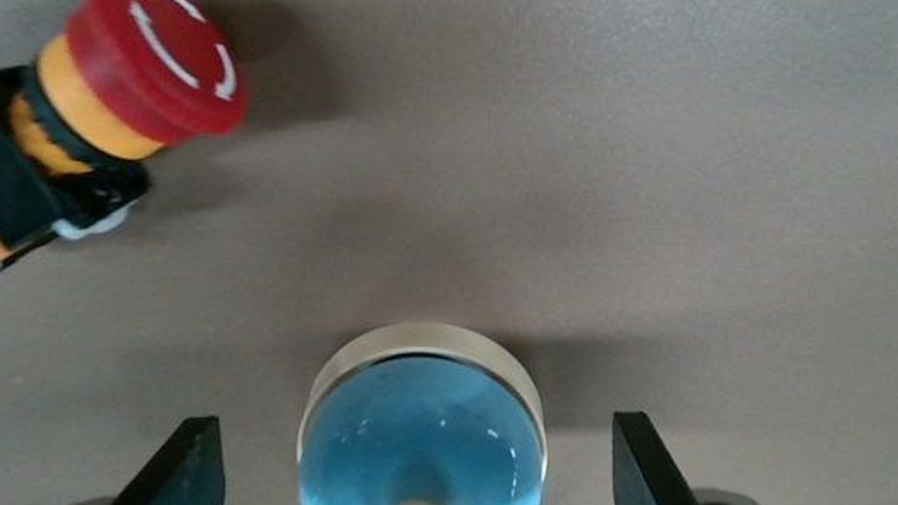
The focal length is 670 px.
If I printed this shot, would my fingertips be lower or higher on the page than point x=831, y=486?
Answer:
higher
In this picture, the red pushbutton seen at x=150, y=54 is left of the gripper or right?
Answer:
left
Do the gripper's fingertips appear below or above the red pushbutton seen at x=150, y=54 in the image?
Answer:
below
